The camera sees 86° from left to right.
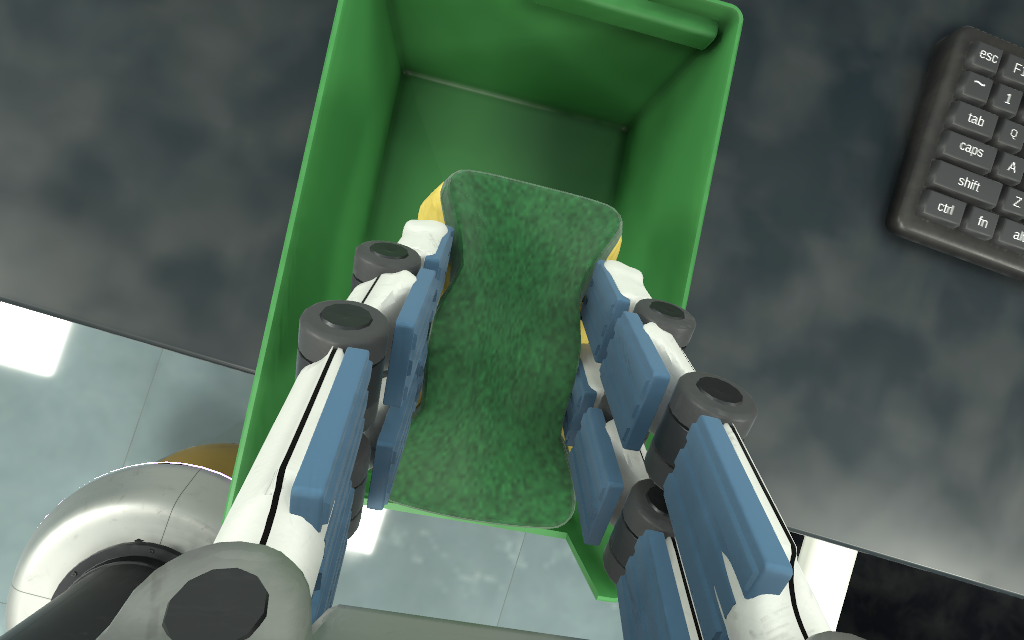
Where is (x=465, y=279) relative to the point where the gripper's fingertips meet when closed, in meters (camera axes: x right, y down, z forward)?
(-0.012, -0.019, 0.004)

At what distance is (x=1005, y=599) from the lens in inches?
27.19

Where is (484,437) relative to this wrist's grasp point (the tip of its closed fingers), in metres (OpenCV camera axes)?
(-0.007, 0.026, 0.008)

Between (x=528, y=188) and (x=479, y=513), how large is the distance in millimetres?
95

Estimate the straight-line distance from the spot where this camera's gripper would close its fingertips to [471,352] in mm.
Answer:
12

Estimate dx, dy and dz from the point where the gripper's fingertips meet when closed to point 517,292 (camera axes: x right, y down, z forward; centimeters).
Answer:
(0.3, -1.6, 1.1)

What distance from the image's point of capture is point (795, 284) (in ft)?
1.147

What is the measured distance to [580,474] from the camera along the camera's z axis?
0.137 metres

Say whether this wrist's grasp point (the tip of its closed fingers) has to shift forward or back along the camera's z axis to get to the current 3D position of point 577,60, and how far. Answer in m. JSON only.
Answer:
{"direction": "forward", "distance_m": 0.123}

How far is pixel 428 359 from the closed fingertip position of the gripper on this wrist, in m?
0.022

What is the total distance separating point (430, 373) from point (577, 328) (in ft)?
0.141

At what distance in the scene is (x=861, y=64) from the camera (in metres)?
0.356

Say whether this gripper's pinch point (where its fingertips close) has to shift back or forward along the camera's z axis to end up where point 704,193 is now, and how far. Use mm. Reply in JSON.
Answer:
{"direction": "forward", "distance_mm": 63}

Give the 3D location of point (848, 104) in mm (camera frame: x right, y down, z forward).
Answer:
(217, -139, 355)

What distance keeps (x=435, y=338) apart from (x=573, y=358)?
0.128ft

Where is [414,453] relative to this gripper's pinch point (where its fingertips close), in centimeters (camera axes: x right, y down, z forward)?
(-2.6, 2.9, 0.2)

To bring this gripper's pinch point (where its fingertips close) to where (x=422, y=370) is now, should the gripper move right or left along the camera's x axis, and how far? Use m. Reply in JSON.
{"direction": "left", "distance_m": 0.022}

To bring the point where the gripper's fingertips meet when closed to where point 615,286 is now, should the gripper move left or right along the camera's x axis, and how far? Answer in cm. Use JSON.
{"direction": "right", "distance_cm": 2.8}

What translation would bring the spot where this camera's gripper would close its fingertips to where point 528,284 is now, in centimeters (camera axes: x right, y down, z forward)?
(0.6, -1.8, 1.1)

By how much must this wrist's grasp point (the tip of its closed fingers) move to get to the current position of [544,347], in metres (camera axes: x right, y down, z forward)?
(0.010, 0.000, 0.008)
